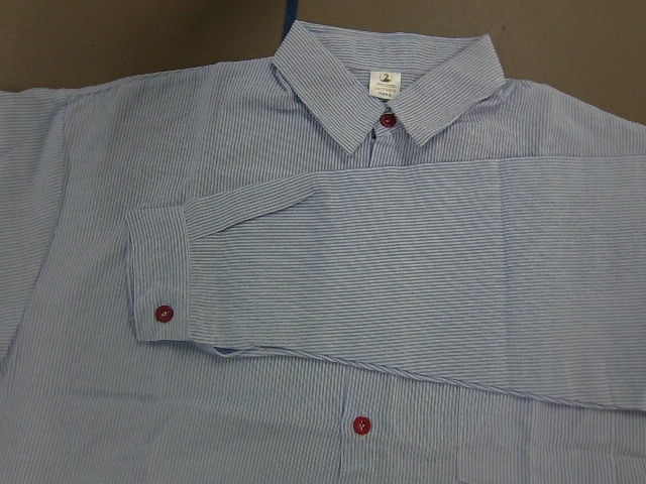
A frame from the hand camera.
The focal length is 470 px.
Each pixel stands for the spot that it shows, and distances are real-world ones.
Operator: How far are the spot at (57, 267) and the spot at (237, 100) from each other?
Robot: Approximately 0.195 m.
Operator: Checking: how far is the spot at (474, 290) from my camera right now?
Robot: Approximately 0.362 m.
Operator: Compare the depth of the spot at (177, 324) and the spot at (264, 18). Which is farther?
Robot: The spot at (264, 18).
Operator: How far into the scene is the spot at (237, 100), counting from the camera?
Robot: Approximately 0.388 m.
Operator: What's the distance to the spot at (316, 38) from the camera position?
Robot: Approximately 0.392 m.
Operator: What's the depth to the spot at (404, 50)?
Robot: Approximately 0.397 m.
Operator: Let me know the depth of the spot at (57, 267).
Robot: Approximately 0.363 m.
